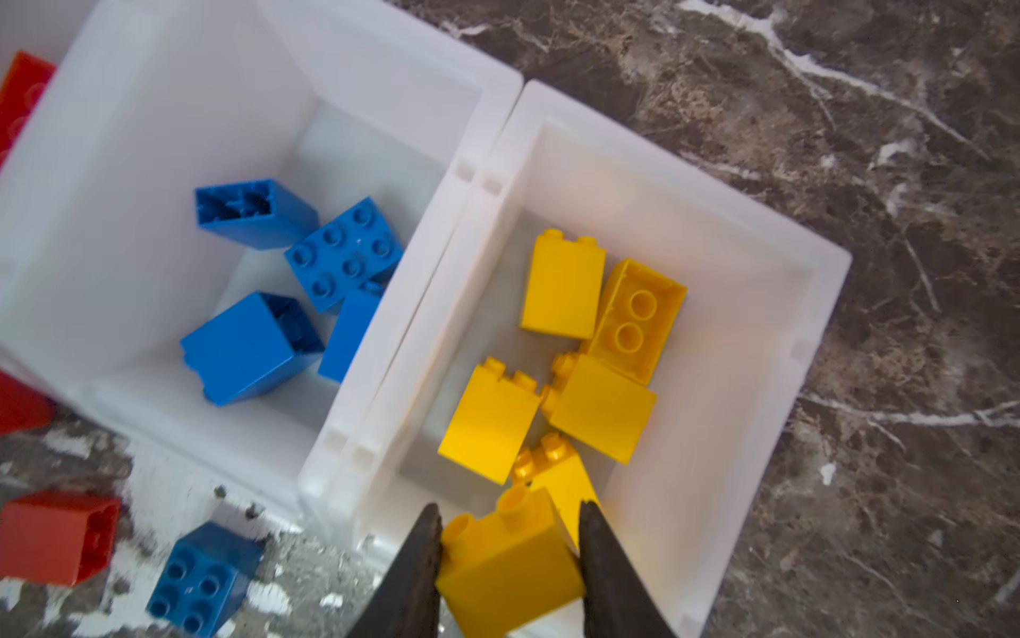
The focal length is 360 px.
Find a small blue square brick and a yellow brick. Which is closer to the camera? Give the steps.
Small blue square brick: at (256, 344), depth ≈ 15.2 cm
Yellow brick: at (508, 570), depth ≈ 8.1 cm
Depths: 8.1 < 15.2
Closer: yellow brick
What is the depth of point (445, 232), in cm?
11.3
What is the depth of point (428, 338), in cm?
11.0
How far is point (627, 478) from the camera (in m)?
0.167
